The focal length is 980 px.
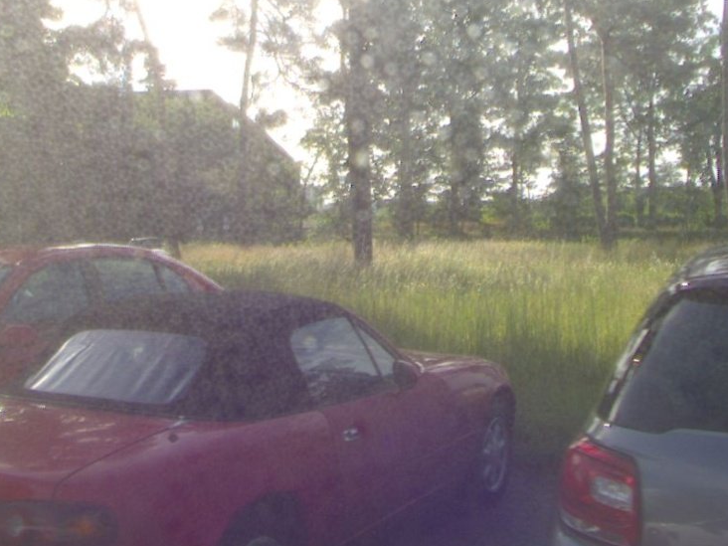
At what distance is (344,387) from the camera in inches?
186

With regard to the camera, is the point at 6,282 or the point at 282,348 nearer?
the point at 282,348

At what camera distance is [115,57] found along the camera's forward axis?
582 inches

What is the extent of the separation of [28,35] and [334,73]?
42.3 meters

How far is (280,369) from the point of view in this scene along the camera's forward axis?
3796mm

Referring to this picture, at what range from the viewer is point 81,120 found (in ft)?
54.1

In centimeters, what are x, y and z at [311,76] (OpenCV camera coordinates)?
(-312, -1081, 5560)

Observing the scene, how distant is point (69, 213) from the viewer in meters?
17.6

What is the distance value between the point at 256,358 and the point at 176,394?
0.98 m

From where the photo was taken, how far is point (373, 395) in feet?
14.8

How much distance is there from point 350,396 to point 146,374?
1.08 meters

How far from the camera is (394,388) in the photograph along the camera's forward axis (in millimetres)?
4367

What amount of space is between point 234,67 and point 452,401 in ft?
184

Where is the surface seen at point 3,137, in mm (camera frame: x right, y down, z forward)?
(-5865, -2110, 15351)

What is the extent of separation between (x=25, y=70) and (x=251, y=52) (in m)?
38.8

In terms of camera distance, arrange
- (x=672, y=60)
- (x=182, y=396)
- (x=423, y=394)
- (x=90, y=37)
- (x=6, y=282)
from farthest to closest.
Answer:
1. (x=672, y=60)
2. (x=90, y=37)
3. (x=6, y=282)
4. (x=182, y=396)
5. (x=423, y=394)

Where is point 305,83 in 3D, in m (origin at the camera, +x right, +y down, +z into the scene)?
(-3.43, -10.44, 55.53)

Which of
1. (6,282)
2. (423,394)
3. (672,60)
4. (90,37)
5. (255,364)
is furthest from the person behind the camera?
(672,60)

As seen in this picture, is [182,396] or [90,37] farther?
[90,37]

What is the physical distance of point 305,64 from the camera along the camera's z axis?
183 feet

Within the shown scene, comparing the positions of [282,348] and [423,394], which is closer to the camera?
[282,348]

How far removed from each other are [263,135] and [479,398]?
5400 cm

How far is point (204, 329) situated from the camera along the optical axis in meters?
3.86
